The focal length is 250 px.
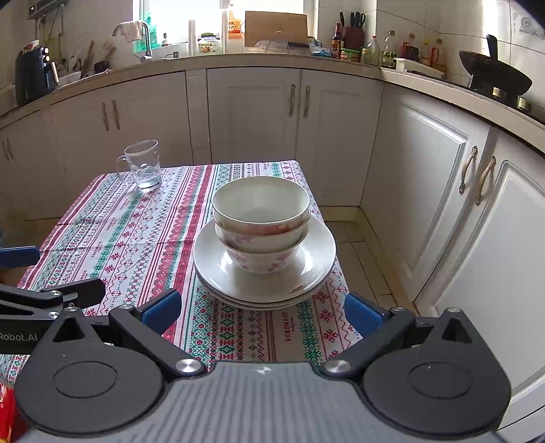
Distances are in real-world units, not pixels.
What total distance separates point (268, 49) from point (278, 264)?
1291 mm

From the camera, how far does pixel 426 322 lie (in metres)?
0.076

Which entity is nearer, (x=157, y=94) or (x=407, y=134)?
(x=407, y=134)

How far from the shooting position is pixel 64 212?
116.0cm

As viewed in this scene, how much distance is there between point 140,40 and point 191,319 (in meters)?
1.418

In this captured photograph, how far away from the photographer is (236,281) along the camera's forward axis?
294 millimetres

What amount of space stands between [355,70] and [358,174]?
0.519m

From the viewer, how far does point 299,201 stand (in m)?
0.286

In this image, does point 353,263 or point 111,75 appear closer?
point 111,75

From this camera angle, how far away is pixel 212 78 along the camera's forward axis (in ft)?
2.796

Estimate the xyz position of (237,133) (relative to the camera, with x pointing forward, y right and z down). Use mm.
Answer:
(1017, -117, -431)

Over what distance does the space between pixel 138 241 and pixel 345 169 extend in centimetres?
102.2

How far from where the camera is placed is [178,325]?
0.895 feet

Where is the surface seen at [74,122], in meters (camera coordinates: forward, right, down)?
(0.858, -0.902, -0.530)

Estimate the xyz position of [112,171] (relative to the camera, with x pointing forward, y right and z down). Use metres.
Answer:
(1.056, -0.751, -0.308)

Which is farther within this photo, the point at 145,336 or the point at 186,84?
the point at 186,84

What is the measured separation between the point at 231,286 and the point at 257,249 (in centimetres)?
6.3

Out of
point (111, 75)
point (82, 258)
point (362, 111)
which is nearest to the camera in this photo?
point (82, 258)

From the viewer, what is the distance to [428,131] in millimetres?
649

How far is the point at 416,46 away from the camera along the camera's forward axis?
34.06 inches

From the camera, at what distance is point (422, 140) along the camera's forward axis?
69.1cm

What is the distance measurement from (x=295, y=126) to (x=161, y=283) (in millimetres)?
908

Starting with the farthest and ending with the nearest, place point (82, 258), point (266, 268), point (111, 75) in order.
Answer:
point (111, 75) → point (82, 258) → point (266, 268)
